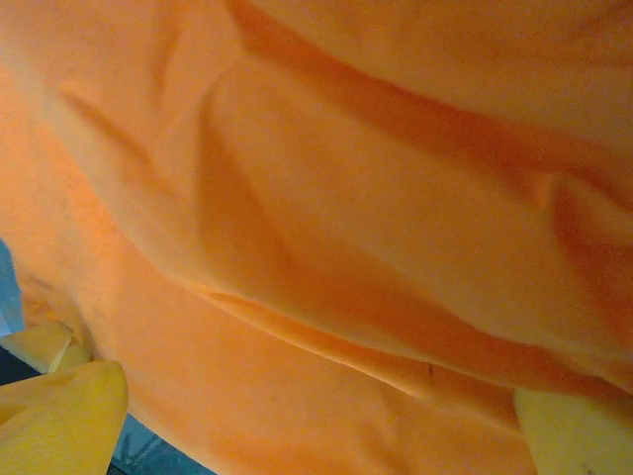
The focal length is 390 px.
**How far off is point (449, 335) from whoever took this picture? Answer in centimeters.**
10.0cm.

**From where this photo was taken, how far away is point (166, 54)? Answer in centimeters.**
Roughly 12.9cm.

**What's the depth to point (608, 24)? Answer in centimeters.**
I'd say 6.9cm.

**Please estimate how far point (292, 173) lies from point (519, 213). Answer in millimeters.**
My estimate is 60mm.

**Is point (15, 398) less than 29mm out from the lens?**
no

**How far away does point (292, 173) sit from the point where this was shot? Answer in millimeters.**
112mm from the camera.

